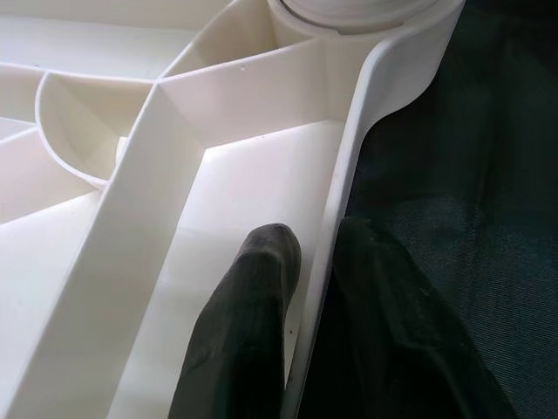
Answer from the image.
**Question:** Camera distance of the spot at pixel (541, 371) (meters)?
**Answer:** 0.083 meters

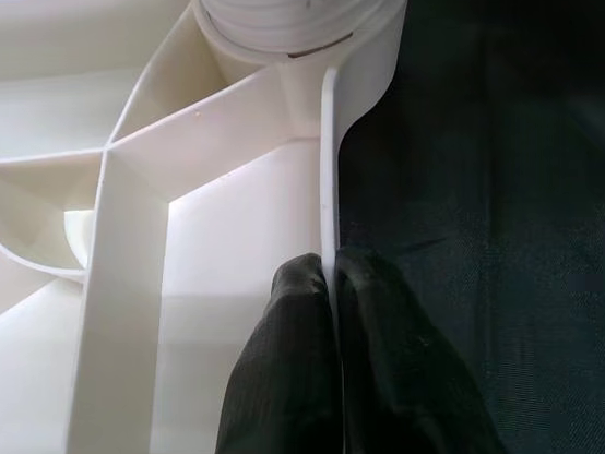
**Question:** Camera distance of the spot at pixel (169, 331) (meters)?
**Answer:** 0.138 meters

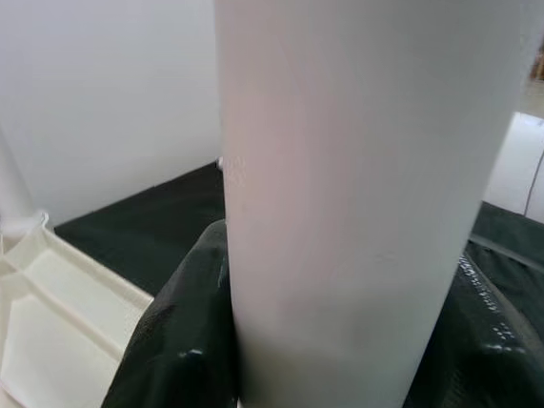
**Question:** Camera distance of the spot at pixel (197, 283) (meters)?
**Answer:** 0.062 meters

